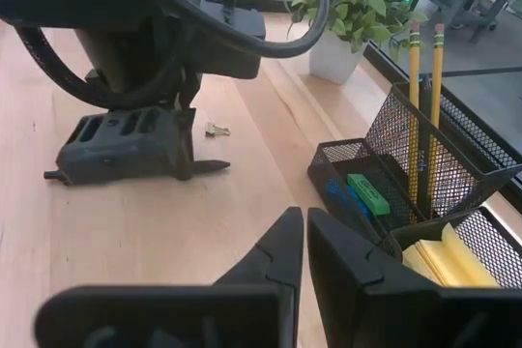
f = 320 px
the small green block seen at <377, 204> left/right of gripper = Right.
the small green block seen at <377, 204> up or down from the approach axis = Down.
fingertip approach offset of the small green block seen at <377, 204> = 15.4 cm.
